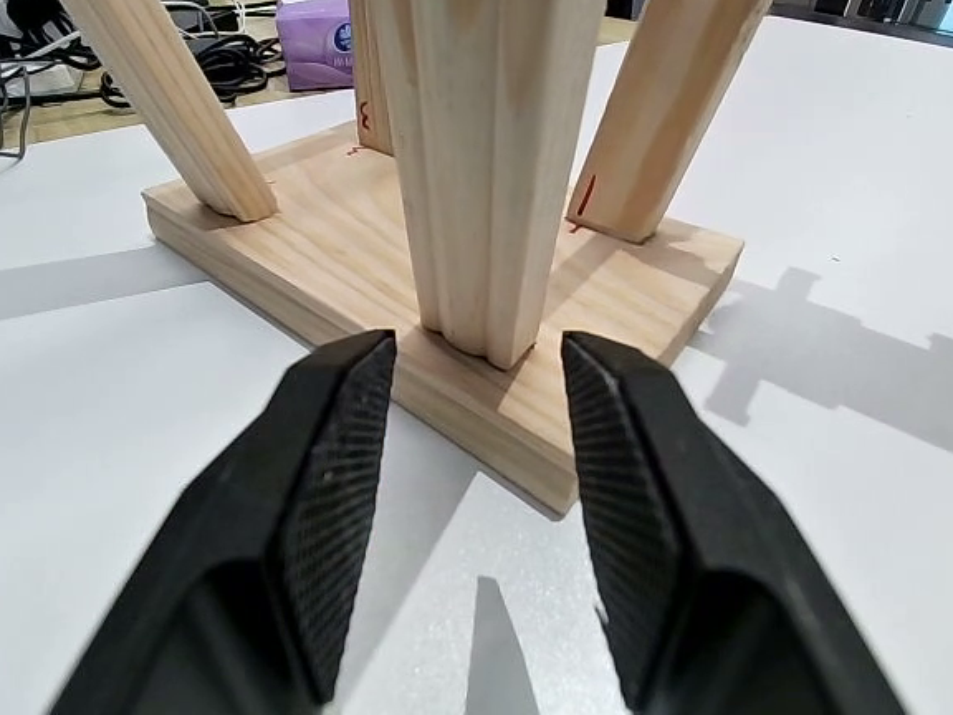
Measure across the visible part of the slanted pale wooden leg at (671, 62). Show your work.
True span ≈ 3.8 cm
Endpoints: (631, 42), (725, 90)
Span in pixels = √((725 - 631)² + (90 - 42)²) = 106 px
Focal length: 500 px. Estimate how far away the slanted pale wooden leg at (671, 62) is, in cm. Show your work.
Distance = focal length · true span / span in pixels = 500 · 3.8 / 106 = 17.9 cm
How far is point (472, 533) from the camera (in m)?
0.137
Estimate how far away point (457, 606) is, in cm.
12.2
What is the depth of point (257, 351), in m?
0.188
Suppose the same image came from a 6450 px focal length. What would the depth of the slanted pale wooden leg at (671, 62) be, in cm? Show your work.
Distance = focal length · true span / span in pixels = 6450 · 3.8 / 106 = 231.2 cm
